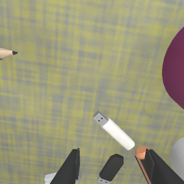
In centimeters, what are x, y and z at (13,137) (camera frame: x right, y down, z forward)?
(-8.3, 4.9, 17.2)

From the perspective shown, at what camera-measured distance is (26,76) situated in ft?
0.49

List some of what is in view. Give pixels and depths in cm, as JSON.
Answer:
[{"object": "plug", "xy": [114, 130], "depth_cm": 15.3}]

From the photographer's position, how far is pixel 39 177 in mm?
189

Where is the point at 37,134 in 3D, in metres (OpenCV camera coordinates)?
(-0.056, 0.045, 0.169)

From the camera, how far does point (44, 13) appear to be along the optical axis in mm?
133

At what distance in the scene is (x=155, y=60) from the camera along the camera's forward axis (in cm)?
14.1

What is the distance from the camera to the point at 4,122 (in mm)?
166

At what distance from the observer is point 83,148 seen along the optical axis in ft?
0.57

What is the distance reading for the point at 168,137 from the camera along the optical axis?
165 millimetres

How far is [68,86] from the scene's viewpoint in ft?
0.49
